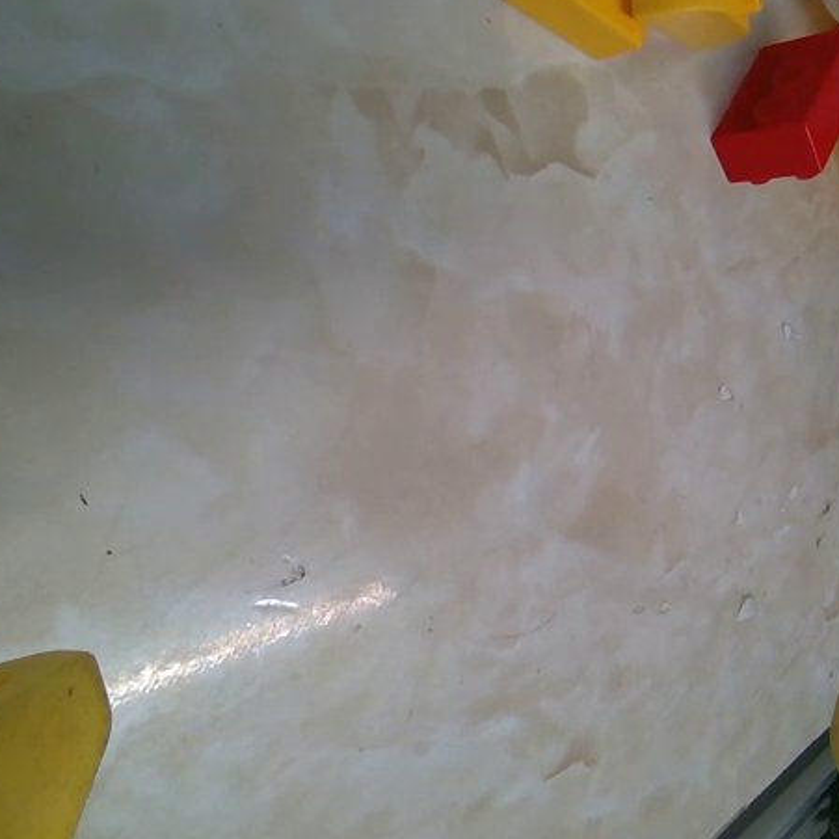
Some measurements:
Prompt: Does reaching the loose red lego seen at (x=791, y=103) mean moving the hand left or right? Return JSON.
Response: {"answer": "right"}

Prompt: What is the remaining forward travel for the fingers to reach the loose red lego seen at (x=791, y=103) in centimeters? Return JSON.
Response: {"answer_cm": 18.3}

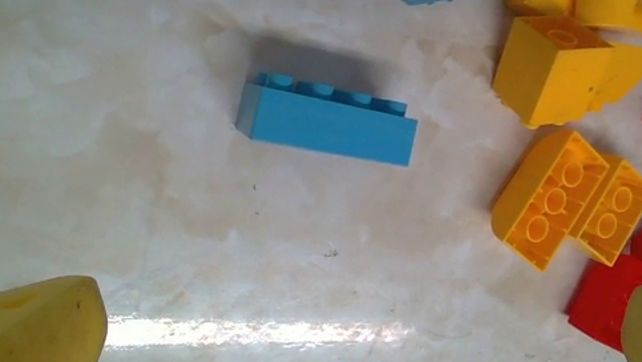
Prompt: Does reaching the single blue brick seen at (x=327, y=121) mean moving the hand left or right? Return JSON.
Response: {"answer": "left"}

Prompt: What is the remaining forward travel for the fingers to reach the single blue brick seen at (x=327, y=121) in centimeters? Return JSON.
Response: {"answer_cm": 10.0}

